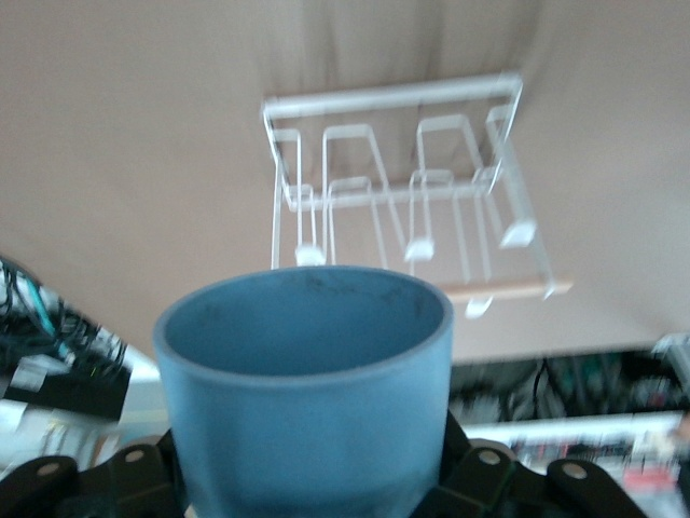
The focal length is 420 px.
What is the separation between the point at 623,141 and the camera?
0.433 metres

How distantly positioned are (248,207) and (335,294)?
361 mm

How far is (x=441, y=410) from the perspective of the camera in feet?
0.374

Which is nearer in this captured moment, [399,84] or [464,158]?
[399,84]

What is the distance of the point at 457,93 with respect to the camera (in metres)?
0.370

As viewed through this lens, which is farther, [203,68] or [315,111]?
[315,111]

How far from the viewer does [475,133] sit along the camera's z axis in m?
0.412

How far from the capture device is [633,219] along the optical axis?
0.548 m

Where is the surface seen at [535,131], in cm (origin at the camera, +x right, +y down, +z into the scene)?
(18.6, -13.2, 41.4)

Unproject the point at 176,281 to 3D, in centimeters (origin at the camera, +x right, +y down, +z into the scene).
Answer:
(-25.6, 2.6, 62.0)

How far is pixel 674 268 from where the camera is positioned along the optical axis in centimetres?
66.4

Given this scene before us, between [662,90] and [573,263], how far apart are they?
307mm

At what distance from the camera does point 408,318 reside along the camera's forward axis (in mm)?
147

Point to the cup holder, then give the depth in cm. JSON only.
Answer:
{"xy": [391, 195], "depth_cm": 48.3}

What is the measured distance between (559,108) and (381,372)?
15.59 inches

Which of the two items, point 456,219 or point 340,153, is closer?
point 340,153

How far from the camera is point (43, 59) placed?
33.0 centimetres

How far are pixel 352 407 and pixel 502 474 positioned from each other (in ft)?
0.145
